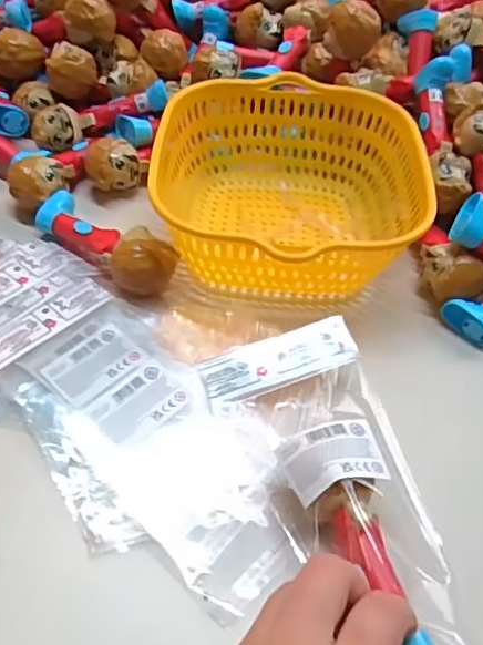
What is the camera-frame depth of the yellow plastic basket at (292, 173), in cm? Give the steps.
Edges: (148, 187), (436, 187)
Actual size parallel to the image plane ≈ 22.2 cm
Apparent size = 436 - 148 = 288 px
Focal length ≈ 620 px
Depth = focal length × actual size / apparent size = 620 × 22.2 / 288 = 47.8 cm
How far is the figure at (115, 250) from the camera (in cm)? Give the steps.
Edges: (42, 202), (168, 286)
Actual size parallel to the image plane ≈ 11.3 cm
Apparent size = √((168 - 42)² + (286 - 202)²) = 151 px
Depth = focal length × actual size / apparent size = 620 × 11.3 / 151 = 46.4 cm
